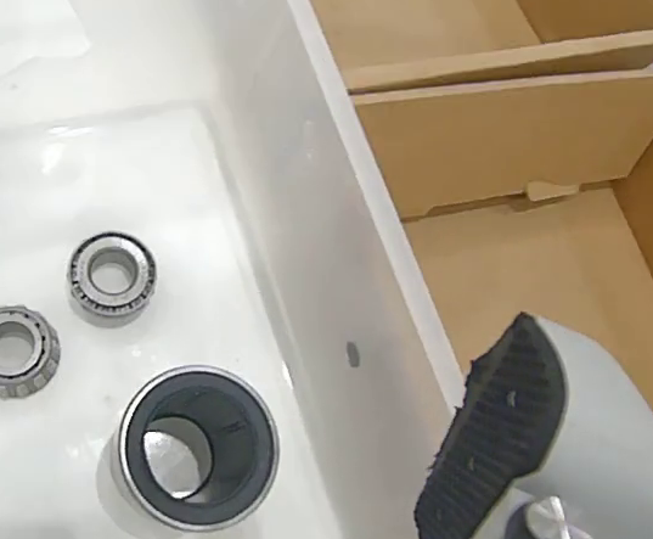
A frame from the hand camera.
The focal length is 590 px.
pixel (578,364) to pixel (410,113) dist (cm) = 18.1
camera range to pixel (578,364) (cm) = 9.3
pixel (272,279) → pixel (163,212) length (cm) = 6.1
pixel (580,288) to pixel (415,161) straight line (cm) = 12.1
